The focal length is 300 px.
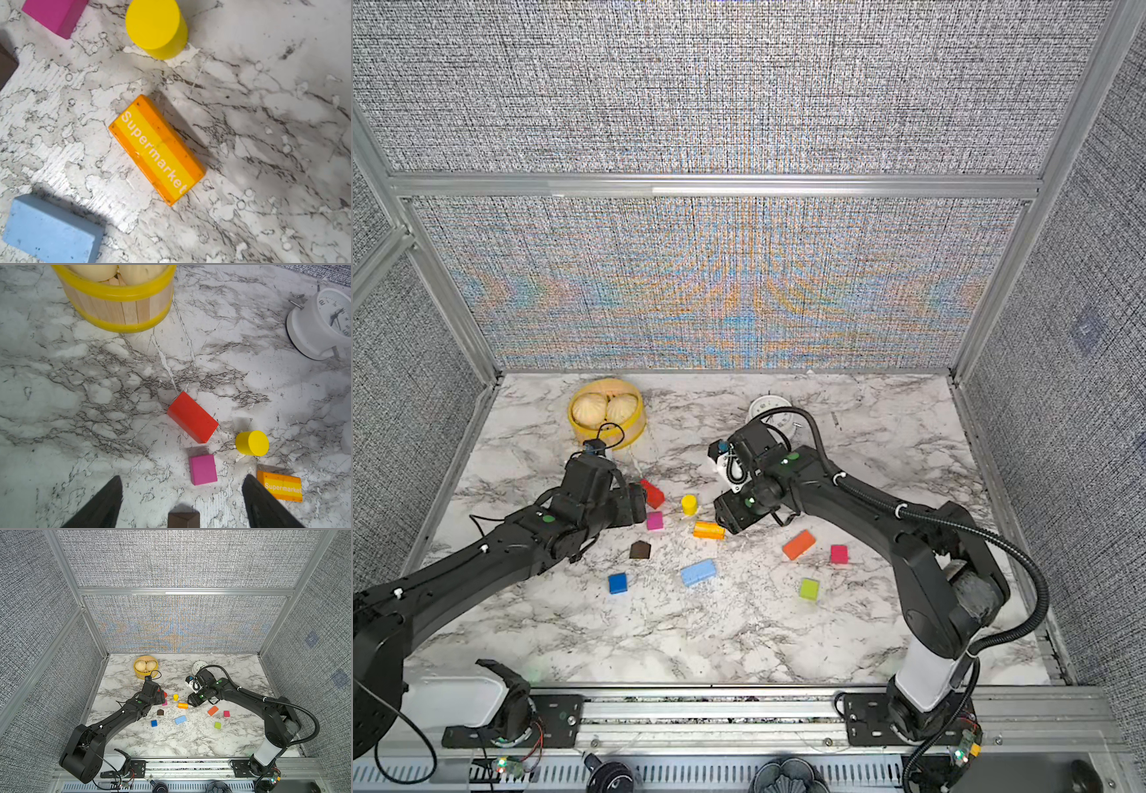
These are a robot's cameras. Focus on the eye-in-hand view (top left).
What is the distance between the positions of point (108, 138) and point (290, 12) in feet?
0.429

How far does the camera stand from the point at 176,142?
0.171m

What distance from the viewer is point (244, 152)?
0.178 metres

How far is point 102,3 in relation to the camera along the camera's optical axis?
19.3 centimetres

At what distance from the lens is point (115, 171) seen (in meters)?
0.194

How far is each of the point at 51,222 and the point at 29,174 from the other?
0.128 feet

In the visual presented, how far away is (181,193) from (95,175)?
6.2 centimetres

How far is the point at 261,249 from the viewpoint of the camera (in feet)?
0.580

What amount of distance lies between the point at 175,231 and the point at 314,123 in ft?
0.335

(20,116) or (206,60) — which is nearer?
(206,60)

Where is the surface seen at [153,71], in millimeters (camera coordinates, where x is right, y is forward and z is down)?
(-15, 188, -36)

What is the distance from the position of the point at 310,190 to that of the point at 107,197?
0.408 feet

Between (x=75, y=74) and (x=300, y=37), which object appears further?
(x=75, y=74)

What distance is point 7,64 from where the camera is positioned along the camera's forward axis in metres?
0.201

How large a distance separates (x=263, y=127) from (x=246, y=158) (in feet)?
0.065

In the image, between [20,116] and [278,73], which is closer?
[278,73]

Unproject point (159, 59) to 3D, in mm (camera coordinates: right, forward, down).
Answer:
(-11, 187, -43)

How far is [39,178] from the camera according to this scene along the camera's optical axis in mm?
204

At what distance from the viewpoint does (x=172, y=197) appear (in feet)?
0.565

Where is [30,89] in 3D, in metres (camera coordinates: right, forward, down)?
(-0.101, 0.204, -0.028)

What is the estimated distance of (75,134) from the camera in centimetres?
19.9
